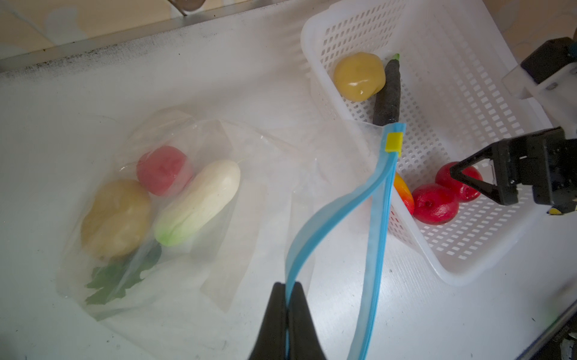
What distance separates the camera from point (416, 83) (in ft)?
1.239

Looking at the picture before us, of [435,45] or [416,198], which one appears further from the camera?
[435,45]

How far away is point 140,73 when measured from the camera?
1.004 feet

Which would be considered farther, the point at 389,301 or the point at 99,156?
the point at 389,301

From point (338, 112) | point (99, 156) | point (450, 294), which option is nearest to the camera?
point (338, 112)

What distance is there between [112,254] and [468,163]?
452 mm

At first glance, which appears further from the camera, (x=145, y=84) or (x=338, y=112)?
(x=145, y=84)

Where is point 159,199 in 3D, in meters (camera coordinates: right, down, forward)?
(-0.163, 0.024, 0.254)

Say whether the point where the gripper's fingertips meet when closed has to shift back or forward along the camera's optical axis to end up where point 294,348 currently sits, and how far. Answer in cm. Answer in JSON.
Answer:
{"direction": "back", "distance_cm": 3.3}

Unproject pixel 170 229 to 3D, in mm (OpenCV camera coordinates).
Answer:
(-144, 57, 245)

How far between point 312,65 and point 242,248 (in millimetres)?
245

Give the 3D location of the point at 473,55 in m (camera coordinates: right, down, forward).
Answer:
(0.280, -0.175, 0.303)

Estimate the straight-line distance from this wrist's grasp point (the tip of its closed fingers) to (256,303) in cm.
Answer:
22.3

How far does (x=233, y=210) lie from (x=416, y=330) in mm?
333

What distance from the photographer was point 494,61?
0.949 ft

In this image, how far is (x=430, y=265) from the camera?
222 mm

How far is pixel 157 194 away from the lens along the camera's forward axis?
252 millimetres

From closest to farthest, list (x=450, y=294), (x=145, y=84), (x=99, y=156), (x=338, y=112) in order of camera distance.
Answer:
1. (x=338, y=112)
2. (x=99, y=156)
3. (x=145, y=84)
4. (x=450, y=294)

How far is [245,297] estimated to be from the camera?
0.922 ft

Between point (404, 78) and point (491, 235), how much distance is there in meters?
0.280

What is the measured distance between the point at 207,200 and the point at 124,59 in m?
0.254

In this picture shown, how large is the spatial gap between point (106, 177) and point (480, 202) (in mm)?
548

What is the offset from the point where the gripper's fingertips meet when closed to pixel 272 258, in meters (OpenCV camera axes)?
(-0.023, 0.057, 0.201)

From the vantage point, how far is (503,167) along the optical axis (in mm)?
214

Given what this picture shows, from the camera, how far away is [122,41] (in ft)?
1.042

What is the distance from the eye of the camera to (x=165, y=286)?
0.265 metres

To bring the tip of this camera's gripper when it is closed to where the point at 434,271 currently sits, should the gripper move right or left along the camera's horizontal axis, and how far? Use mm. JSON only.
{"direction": "right", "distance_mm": 163}
